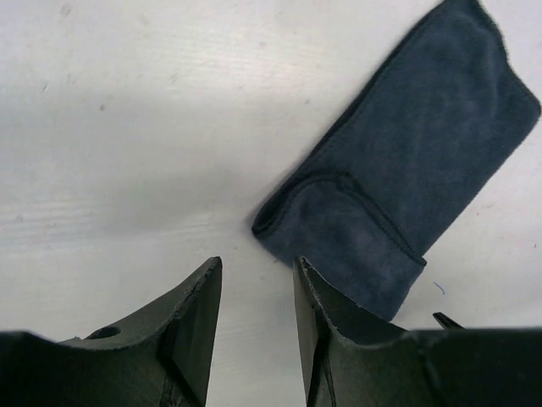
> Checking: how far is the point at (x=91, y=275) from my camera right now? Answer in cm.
Approx. 19.3 cm.
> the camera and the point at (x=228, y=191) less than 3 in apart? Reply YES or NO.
NO.
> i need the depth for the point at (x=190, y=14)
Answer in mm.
Approx. 172 mm.
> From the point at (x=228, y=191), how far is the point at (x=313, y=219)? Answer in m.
Approx. 0.062 m.
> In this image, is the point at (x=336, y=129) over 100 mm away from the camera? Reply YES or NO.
YES.
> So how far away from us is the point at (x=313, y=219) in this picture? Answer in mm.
Approx. 227 mm.
